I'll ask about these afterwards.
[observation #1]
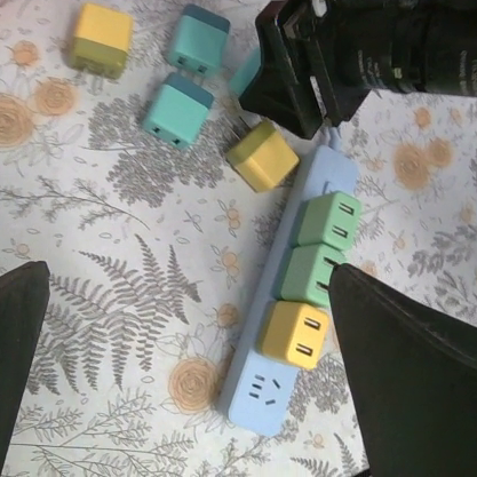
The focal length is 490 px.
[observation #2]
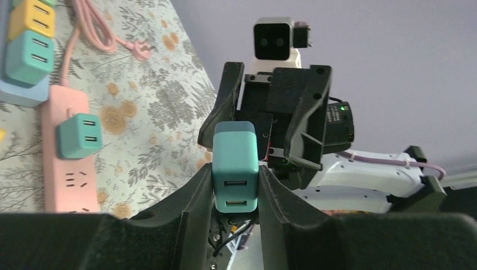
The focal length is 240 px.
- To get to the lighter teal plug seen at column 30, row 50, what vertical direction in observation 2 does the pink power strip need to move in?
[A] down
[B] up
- [B]
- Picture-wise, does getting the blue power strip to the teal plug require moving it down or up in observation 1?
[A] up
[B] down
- [A]
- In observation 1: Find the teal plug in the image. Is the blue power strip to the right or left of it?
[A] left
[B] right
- [B]
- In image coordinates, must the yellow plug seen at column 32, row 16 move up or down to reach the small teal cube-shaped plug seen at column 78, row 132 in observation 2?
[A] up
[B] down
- [B]
